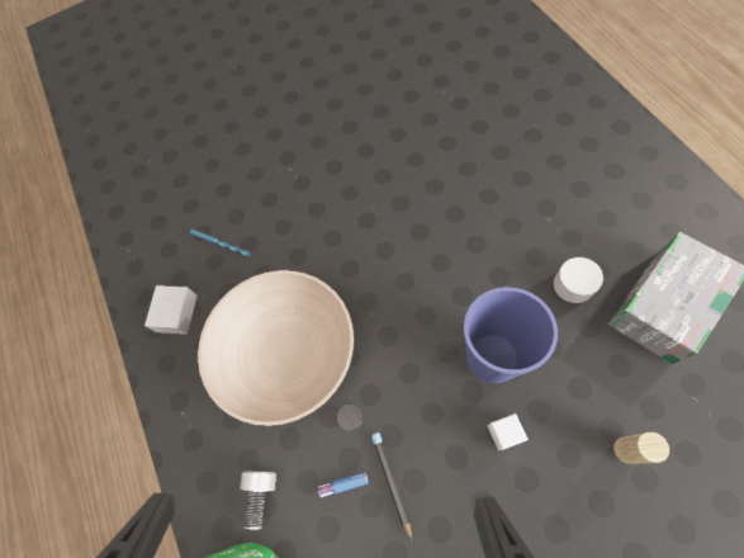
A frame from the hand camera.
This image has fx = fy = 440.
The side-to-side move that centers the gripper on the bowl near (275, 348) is 7.6 cm to the left.
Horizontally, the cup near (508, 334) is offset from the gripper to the right.
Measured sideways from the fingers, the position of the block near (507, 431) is 13.8 cm to the right.
